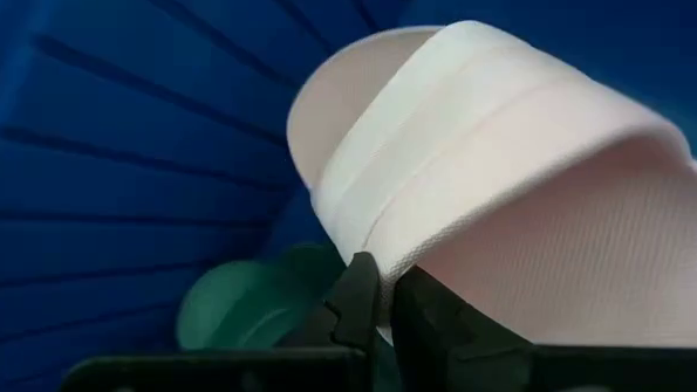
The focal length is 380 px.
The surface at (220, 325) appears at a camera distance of 0.198 m.
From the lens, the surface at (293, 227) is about 0.286 m away.
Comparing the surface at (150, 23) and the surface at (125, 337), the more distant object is the surface at (125, 337).
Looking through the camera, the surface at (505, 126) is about 0.093 m away.
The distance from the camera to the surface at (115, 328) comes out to 0.217 m.
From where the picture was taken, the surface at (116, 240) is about 0.183 m away.
